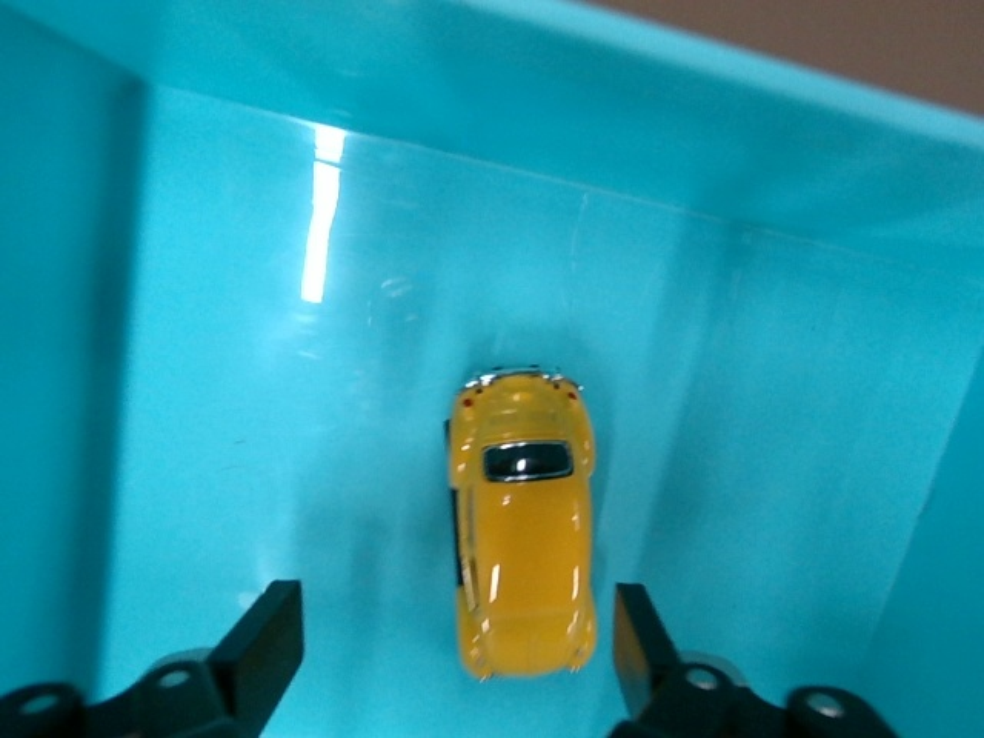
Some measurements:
Input: how should u move the fingers to reach the car (side, height, depth)
Output: right 1.7 cm, up 1.6 cm, forward 0.0 cm
